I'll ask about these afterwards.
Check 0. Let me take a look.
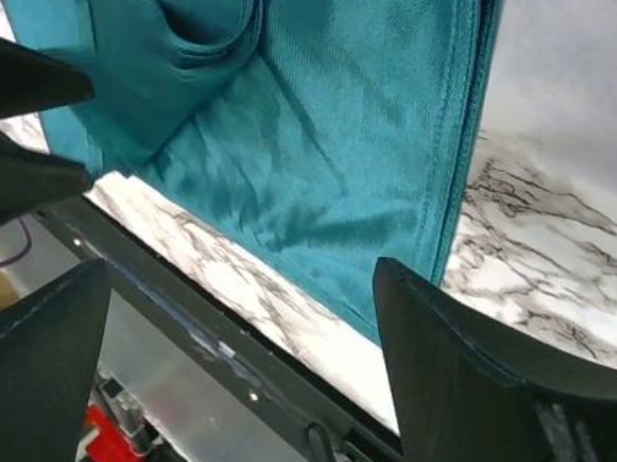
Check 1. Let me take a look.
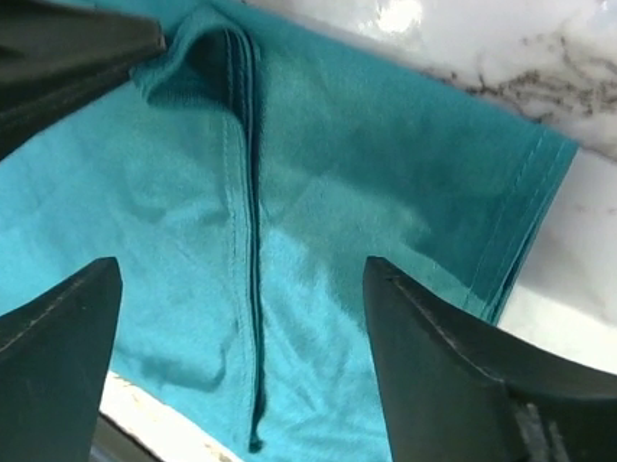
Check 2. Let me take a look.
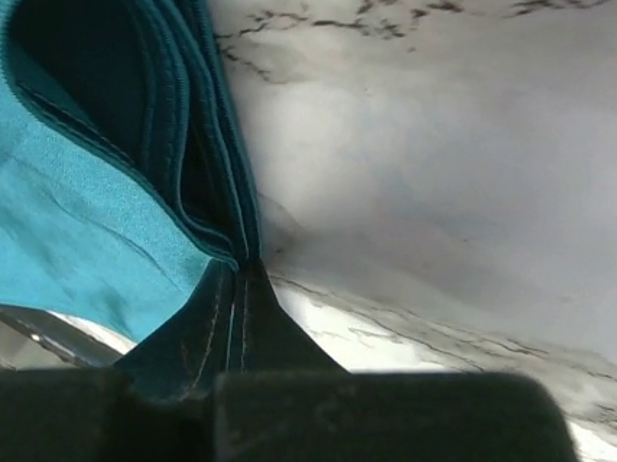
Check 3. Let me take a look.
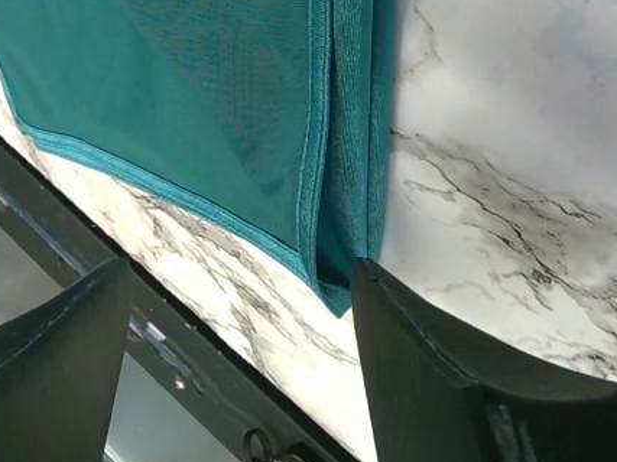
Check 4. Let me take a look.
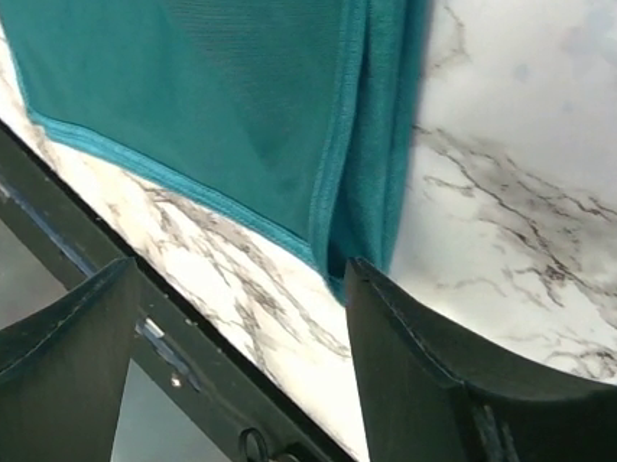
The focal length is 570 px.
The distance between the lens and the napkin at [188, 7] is 7.5 inches.
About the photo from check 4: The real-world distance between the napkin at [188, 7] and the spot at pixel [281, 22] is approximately 1.6 inches.
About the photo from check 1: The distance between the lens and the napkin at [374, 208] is 6.4 inches.
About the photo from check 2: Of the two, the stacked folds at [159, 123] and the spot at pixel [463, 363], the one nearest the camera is the stacked folds at [159, 123].
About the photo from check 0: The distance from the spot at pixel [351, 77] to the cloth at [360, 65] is 0.3 inches.
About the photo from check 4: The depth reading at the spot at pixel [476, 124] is 6.2 inches.
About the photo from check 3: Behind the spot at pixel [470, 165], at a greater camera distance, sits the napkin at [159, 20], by 1.0 inches.
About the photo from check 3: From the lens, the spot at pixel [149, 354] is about 16.5 inches away.
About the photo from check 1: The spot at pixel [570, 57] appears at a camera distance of 4.5 inches.
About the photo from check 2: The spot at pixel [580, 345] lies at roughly 4.5 inches from the camera.
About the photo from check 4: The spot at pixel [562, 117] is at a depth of 5.6 inches.
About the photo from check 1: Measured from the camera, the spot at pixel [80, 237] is 10.5 inches away.
